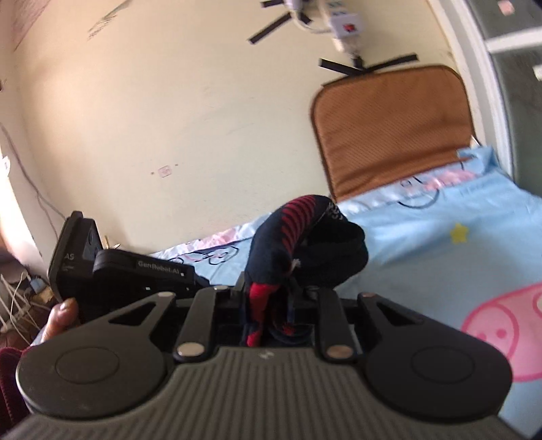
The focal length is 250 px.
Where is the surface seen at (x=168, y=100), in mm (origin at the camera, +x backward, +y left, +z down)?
(-555, 241, -295)

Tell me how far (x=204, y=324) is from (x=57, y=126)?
3.232ft

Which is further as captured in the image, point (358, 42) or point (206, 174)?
point (206, 174)

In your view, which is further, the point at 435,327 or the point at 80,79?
the point at 80,79

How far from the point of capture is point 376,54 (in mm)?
427

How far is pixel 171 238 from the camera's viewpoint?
0.709 metres

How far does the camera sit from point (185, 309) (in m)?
0.083

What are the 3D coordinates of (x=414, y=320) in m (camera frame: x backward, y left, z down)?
(-0.065, -0.047, 0.032)

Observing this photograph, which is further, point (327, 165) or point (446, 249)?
point (327, 165)

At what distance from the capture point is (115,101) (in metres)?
0.574

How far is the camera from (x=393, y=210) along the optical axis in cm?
38.0

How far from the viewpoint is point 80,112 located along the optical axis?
1.978ft

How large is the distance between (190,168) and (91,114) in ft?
1.315

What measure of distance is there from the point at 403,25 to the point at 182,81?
1.789 feet

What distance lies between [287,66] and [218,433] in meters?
0.581

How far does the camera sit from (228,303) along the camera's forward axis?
0.293 ft

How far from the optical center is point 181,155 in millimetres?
607

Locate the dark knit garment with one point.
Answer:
(305,250)
